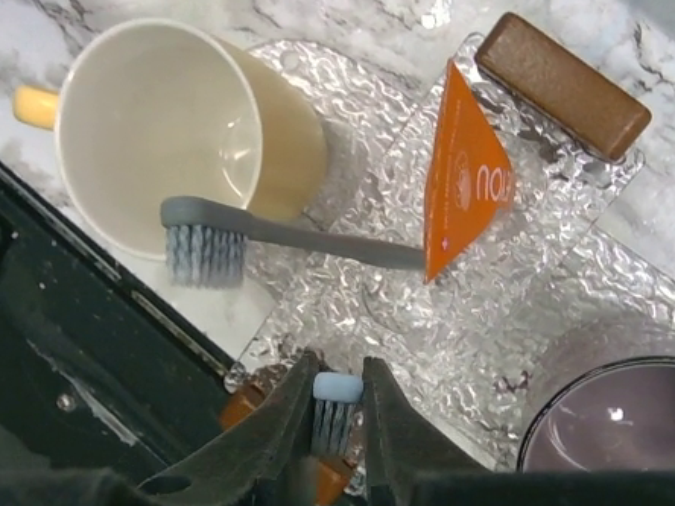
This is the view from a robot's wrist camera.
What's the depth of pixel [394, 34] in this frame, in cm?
roughly 28.4cm
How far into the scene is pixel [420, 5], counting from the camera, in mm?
roughly 280mm
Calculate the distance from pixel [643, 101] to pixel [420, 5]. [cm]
roughly 10.8cm
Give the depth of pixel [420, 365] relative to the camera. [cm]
roughly 22.5cm
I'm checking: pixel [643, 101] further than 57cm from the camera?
no
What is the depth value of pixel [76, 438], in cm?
roughly 36.2cm
